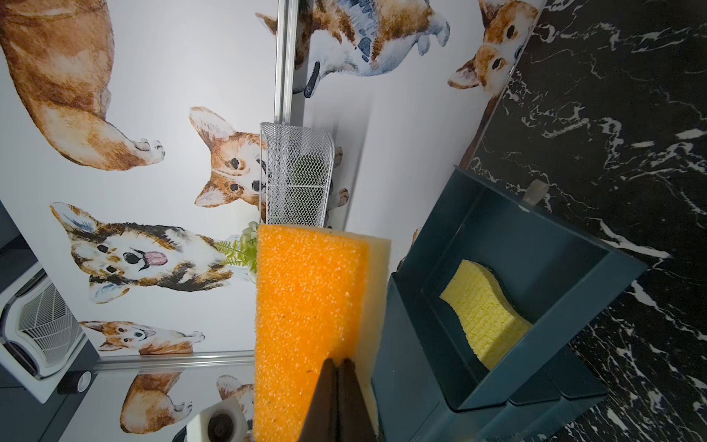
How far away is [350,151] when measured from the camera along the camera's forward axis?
1.807 ft

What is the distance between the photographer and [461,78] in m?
0.491

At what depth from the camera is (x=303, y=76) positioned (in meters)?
0.456

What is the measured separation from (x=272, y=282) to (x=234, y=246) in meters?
0.577

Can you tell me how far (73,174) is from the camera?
1.602 feet

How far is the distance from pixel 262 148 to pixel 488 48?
1.521 ft

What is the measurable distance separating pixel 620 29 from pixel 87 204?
3.087ft

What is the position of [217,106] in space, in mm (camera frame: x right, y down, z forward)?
(-231, -203, 455)

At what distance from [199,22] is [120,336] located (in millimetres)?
870

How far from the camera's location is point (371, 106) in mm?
502

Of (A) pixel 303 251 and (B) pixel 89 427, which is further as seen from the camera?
(B) pixel 89 427

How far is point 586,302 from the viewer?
0.199 meters

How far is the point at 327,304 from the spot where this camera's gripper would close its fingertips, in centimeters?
2.3

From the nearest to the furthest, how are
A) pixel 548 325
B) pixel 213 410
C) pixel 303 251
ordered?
1. pixel 303 251
2. pixel 213 410
3. pixel 548 325

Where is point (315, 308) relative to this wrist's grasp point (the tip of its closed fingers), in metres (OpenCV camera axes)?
(-0.012, -0.019, 0.005)

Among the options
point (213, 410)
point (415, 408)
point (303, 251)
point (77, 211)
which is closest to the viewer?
point (303, 251)

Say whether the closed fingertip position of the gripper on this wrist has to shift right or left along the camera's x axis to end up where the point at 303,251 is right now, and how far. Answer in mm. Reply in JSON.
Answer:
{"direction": "left", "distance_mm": 17}

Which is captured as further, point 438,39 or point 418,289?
point 438,39

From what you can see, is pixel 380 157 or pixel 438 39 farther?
pixel 380 157

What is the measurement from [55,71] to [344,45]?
0.472m

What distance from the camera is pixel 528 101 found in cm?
42.8

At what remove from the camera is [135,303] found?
70.3 cm

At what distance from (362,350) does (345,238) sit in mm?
41

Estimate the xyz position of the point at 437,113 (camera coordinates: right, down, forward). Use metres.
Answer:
(0.201, -0.219, 0.525)

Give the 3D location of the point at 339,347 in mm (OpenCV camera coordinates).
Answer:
(-1, 43, 93)

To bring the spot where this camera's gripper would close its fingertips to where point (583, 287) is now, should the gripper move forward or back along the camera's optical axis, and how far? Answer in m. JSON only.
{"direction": "forward", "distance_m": 0.094}

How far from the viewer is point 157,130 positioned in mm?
465
